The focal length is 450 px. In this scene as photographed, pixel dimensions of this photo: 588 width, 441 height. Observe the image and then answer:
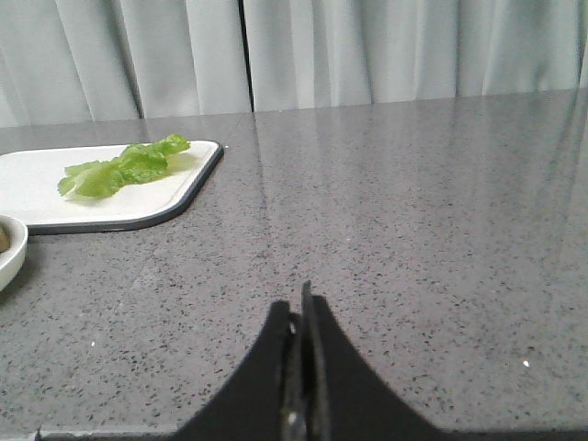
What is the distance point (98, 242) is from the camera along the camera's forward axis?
370mm

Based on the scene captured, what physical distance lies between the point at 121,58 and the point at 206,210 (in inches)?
18.43

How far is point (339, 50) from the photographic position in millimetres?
702

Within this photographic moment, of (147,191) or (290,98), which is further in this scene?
(290,98)

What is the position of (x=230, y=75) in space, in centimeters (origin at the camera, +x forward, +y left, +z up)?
(74.7, 10.0, 22.1)

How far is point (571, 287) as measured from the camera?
0.27 meters

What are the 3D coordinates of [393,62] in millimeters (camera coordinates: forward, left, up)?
(715, -161, 232)

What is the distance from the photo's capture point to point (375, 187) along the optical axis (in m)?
0.42

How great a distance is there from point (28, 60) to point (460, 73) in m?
0.70

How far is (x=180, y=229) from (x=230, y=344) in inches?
6.14

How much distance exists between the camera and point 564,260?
0.29 meters

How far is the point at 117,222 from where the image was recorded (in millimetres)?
383

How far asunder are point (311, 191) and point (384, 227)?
0.322ft

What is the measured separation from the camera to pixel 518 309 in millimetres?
253

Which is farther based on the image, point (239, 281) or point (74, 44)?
point (74, 44)

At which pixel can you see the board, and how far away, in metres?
(37, 193), 0.468 metres

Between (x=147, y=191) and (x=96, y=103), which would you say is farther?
(x=96, y=103)

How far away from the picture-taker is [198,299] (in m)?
0.28
